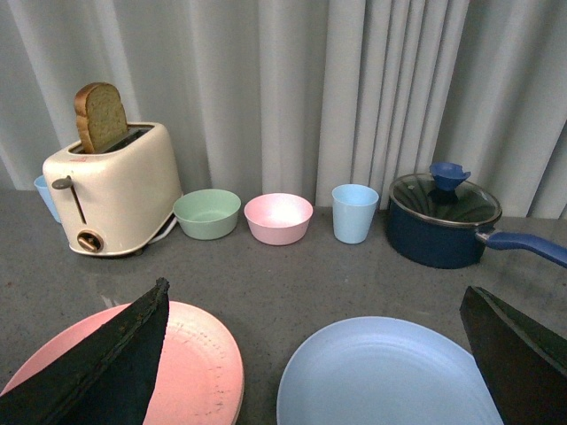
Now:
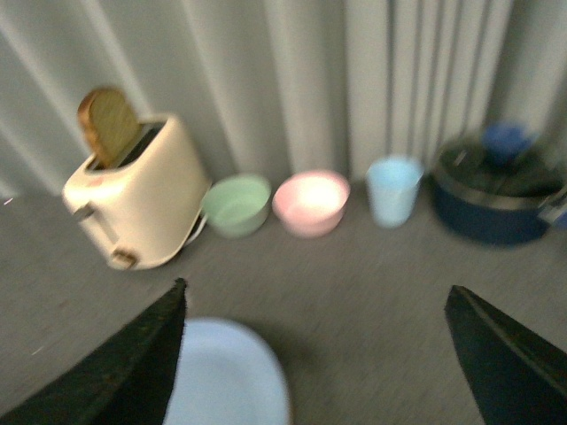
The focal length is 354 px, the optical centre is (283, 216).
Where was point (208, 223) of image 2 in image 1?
[178, 224]
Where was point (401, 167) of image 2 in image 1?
[361, 190]
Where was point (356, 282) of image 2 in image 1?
[314, 285]
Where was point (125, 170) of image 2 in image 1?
[109, 155]
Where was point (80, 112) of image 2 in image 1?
[77, 97]
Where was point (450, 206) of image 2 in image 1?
[402, 227]
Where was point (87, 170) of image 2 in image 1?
[70, 152]
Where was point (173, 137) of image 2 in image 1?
[158, 141]
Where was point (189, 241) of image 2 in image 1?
[155, 239]
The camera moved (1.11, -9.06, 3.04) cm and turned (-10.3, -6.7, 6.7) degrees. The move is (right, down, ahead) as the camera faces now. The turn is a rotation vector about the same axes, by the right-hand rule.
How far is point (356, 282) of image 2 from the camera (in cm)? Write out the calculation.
Match in image 1: (314, 285)
Lens distortion: small
Without the rotation = (314, 285) rotated by (10.3, 6.7, -6.7) degrees = (360, 215)
Disparity in y = 215 - 282 = -67 px
Pixels from centre = 215 - 216 = -1 px
Depth = (focal length · move down - pixels from centre · move ahead) / disparity = (354 · (-9.06) - (-1) · 3.04) / (-67) = (-3207.24 - (-3.04)) / (-67) = -3204.2 / (-67) = 47.8 cm
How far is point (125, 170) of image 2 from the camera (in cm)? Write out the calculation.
Match in image 1: (109, 155)
Lens distortion: small
Without the rotation = (109, 155) rotated by (10.3, 6.7, -6.7) degrees = (142, 110)
Disparity in y = 110 - 170 = -60 px
Pixels from centre = 110 - 216 = -106 px
Depth = (focal length · move down - pixels from centre · move ahead) / disparity = (354 · (-9.06) - (-106) · 3.04) / (-60) = (-3207.24 - (-322.24)) / (-60) = -2885 / (-60) = 48.1 cm
